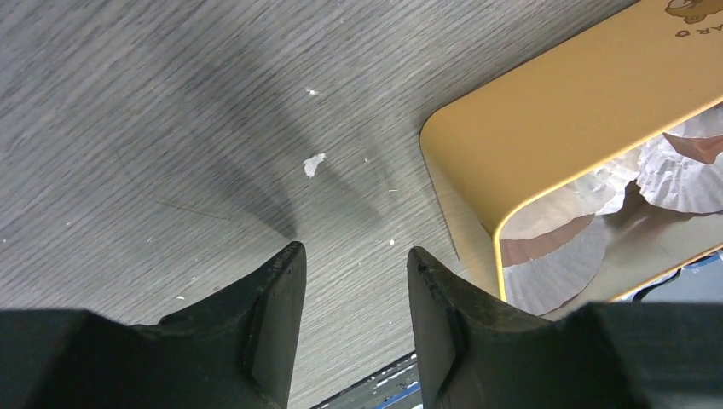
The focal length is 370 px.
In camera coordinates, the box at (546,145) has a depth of 10.3 centimeters.
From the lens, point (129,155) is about 10.7 centimeters away.
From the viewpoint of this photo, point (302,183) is 13.4 centimeters away.
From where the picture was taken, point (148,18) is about 8.6 centimeters away.
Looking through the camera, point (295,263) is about 12.5 centimeters away.
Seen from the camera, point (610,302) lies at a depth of 3.5 centimeters.
